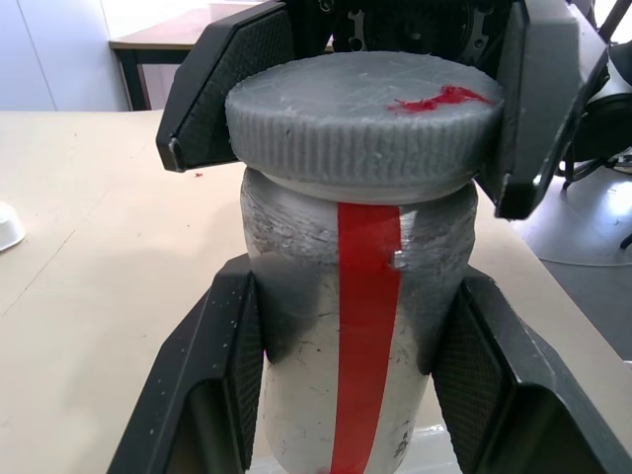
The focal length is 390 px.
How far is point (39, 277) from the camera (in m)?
0.297
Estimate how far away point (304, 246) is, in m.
0.063
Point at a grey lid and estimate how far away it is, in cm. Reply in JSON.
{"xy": [326, 123], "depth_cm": 5.3}
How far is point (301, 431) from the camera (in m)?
0.087
